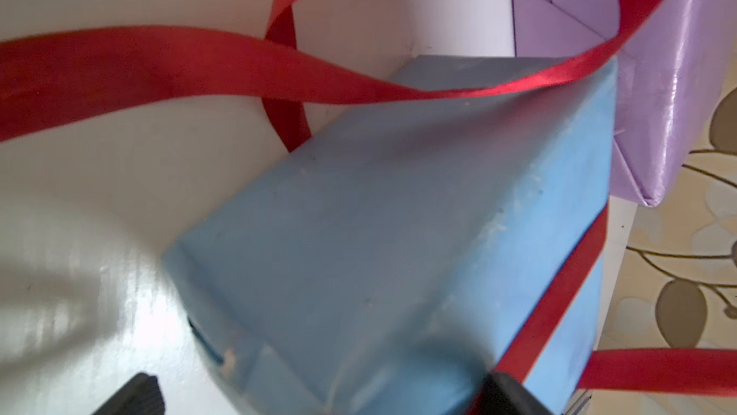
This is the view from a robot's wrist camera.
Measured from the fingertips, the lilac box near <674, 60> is 20.4 cm away.
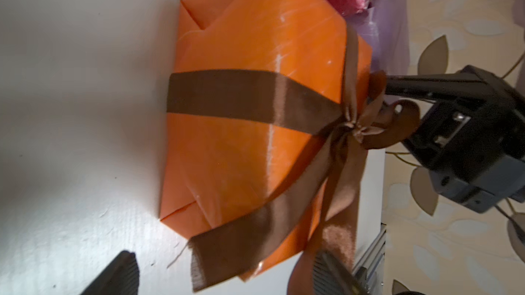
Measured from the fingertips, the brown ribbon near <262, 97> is 6.4 cm away.
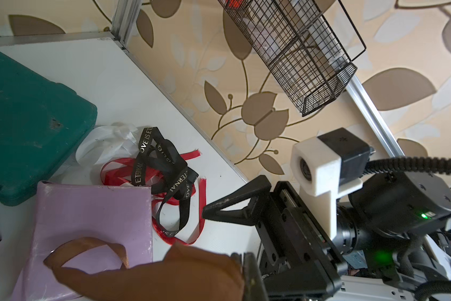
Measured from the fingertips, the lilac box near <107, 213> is 26.5 cm away.
